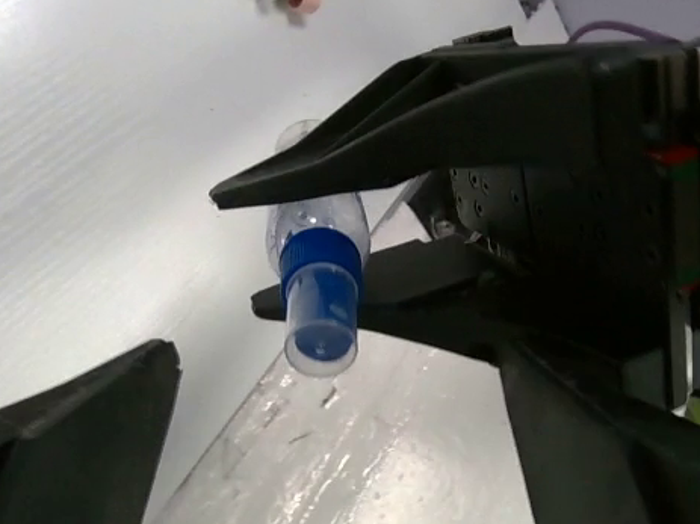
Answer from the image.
Between the point at (65, 289) and the point at (416, 523), the one lying at greater depth is the point at (416, 523).
From the viewpoint of this photo, the point at (616, 394) is 101 mm away.
The point at (375, 94) is farther from the camera than the point at (461, 151) by 55 mm.
The camera is separated from the point at (259, 227) by 396 mm.
